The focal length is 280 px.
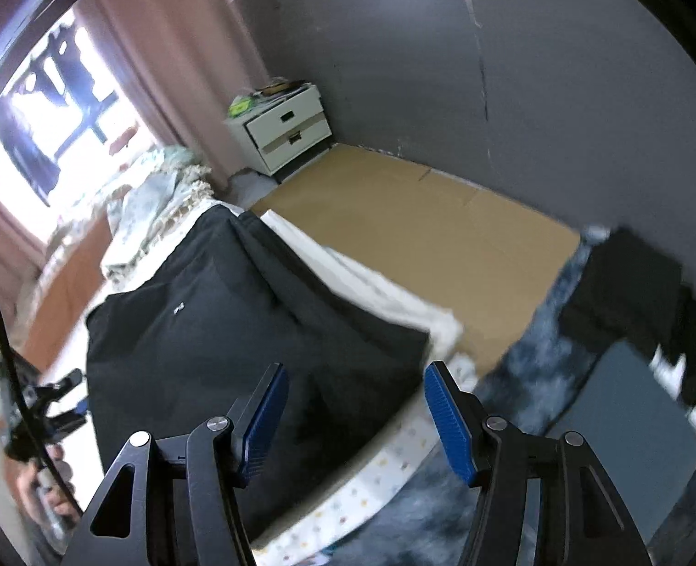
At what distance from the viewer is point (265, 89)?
3.683ft

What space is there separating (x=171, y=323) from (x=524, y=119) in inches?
36.24

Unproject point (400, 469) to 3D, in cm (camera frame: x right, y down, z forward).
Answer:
(5.0, 18.2, 22.9)

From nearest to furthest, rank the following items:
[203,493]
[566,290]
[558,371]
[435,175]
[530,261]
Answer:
[203,493] < [558,371] < [566,290] < [530,261] < [435,175]

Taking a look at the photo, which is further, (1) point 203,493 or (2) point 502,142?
(2) point 502,142

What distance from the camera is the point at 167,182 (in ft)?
2.372

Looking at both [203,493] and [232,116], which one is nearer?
[203,493]

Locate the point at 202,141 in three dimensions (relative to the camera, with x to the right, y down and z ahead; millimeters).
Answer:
(-833, -819, 1313)

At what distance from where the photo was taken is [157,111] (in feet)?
3.374

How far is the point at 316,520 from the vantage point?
20.7cm

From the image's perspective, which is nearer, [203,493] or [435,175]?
[203,493]

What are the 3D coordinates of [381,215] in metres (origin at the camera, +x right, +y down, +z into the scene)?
(0.122, -0.251, 1.019)

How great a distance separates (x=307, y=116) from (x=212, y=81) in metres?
0.637

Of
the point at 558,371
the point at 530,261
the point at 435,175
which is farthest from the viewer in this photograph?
the point at 435,175

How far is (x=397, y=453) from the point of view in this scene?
0.771 ft

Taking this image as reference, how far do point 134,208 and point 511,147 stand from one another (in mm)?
1183

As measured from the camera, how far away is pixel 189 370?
18.1 centimetres

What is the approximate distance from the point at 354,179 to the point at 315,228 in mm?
321

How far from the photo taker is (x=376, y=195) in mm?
1096

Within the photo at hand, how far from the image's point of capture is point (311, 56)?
1027 millimetres

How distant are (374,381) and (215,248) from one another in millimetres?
212

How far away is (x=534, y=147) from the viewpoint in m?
0.630

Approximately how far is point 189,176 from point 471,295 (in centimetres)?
94.2
